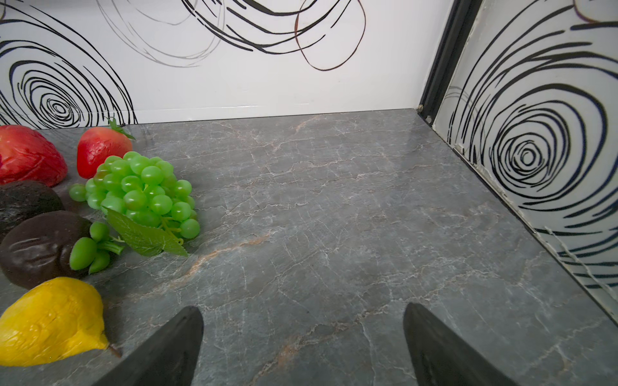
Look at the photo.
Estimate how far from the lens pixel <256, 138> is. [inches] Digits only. 14.6
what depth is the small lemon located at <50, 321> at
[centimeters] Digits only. 13.7
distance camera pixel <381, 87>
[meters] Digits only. 0.440
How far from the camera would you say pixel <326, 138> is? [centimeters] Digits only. 36.5
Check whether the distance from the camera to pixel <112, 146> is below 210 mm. no
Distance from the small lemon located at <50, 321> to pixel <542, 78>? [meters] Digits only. 0.514
